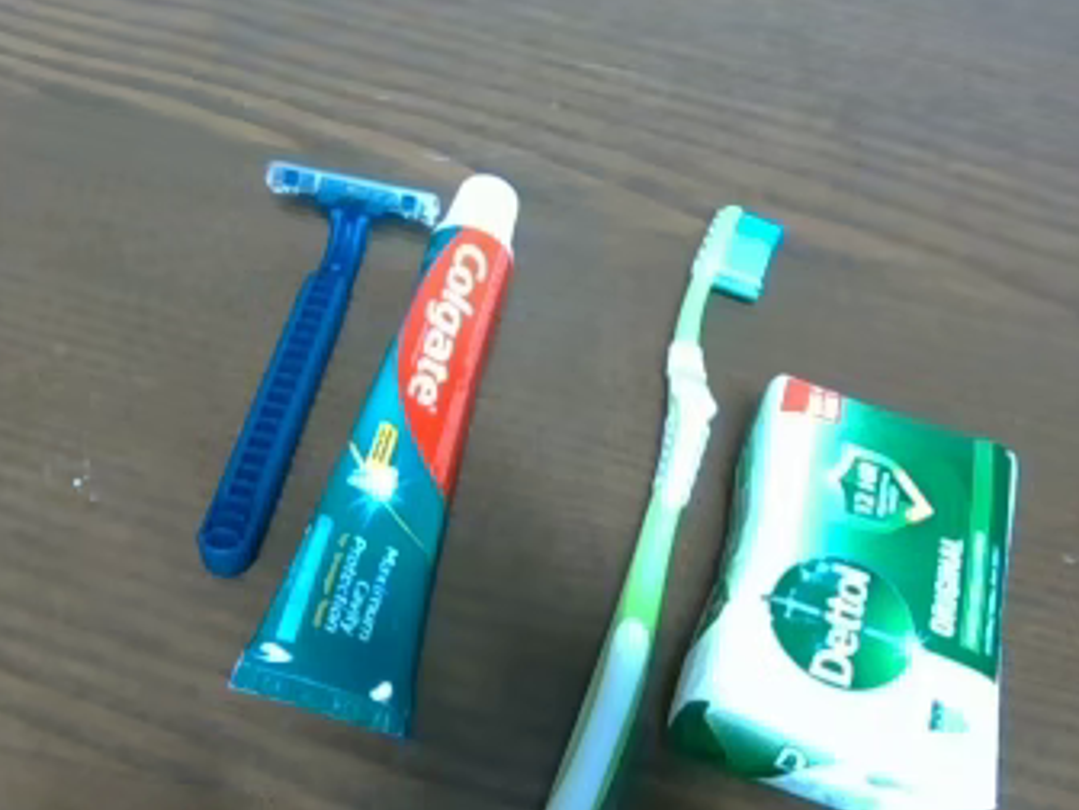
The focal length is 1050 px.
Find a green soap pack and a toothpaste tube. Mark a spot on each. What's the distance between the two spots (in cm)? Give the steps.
Green soap pack: pixel (839, 683), depth ≈ 18.7 cm
Toothpaste tube: pixel (332, 657), depth ≈ 20.3 cm
Offset across the image ≈ 9.3 cm
Depth offset = 20.3 − 18.7 = 1.6 cm
Total distance = √(offset across the image² + depth offset²) = √(9.3² + 1.6²) = 9.4 cm
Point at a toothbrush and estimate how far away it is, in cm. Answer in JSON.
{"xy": [740, 245], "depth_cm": 27.7}
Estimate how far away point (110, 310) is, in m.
0.253
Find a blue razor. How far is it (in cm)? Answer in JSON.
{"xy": [361, 200], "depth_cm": 27.1}
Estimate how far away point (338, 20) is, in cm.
32.5
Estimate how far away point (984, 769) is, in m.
0.183
